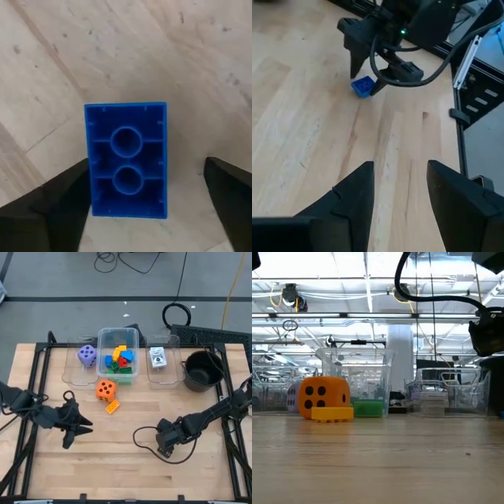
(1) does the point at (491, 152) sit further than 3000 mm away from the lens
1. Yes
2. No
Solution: 2
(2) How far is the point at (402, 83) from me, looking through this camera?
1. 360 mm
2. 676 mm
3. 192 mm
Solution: 1
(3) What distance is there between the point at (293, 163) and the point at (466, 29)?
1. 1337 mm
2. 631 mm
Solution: 2
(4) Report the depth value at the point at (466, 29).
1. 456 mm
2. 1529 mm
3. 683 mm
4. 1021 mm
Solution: 3
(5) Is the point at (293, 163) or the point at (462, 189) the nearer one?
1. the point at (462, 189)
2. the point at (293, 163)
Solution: 1
